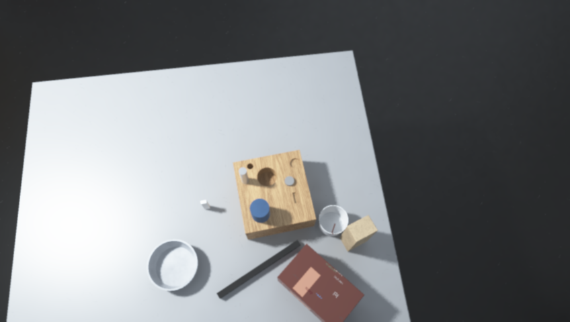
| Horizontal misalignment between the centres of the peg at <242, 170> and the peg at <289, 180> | 0.10 m |
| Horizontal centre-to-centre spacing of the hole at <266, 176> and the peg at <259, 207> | 0.09 m |
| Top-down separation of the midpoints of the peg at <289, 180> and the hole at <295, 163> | 0.05 m |
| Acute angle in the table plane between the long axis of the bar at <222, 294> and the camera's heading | 56° |
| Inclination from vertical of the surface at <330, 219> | 90° |
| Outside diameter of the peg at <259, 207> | 0.04 m |
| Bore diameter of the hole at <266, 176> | 0.05 m |
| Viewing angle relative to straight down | 21° |
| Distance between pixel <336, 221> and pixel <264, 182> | 0.20 m |
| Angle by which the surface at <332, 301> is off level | 0° |
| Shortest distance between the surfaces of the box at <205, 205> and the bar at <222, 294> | 0.18 m |
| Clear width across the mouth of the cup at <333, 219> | 0.07 m |
